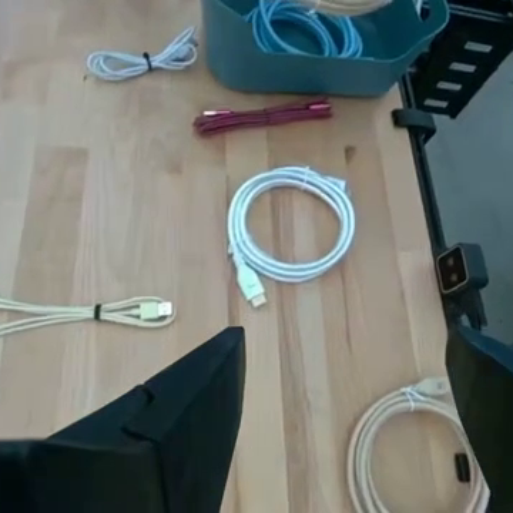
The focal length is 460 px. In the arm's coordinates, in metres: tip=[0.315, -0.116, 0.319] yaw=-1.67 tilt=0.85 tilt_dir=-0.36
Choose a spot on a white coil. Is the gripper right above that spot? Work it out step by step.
White coil: at (291, 230)
Spot straight below the gripper: (208, 450)
Offset right in the image ≈ 0.069 m
Offset up in the image ≈ 0.218 m
Image right, in the arm's axes = (cos(yaw), sin(yaw)) = (cos(-1.67), sin(-1.67)) = (-0.099, -0.995)
Image up, in the arm's axes = (-sin(yaw), cos(yaw)) = (0.995, -0.099)
Move = offset right · image right + offset up · image up = 0.069 · (-0.099, -0.995) + 0.218 · (0.995, -0.099) = (0.210, -0.090) m
Goal = tip + move = (0.315, -0.116) + (0.210, -0.090) = (0.525, -0.206) m
Distance to move = √(0.210² + (-0.090)²) = 0.228 m
Lined up (within 0.02 m)? 0.228 ≥ 0.02, so no
